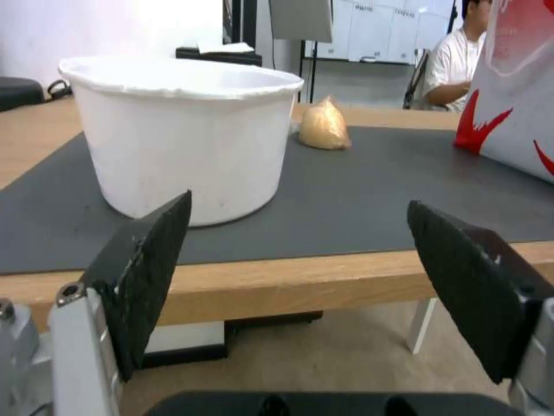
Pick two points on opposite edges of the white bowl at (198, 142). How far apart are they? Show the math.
True size ≈ 18.2 cm
Edges: (84, 131), (284, 151)
Size in the image = sqrt((284 - 84)^2 + (151 - 131)^2) = 201 px
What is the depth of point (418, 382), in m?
1.10
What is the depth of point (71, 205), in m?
0.28
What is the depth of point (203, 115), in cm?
22.0
